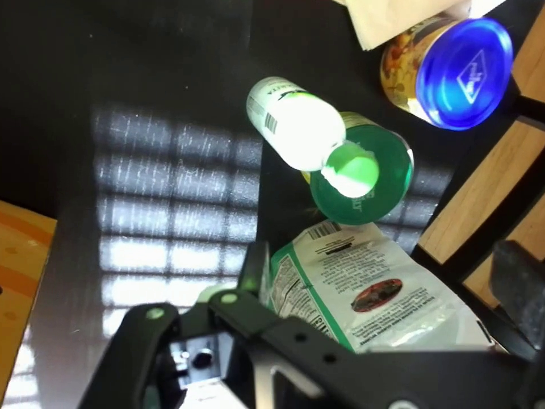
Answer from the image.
point <239, 68> distance from viewpoint: 339 millimetres
point <464, 85> z-depth: 325 millimetres
point <222, 139> depth value: 362 millimetres
point <473, 244> distance from viewpoint: 795 millimetres
distance from camera to point <349, 315>: 301 millimetres
depth at point <243, 71>: 341 millimetres
point <372, 108> observed depth: 386 millimetres
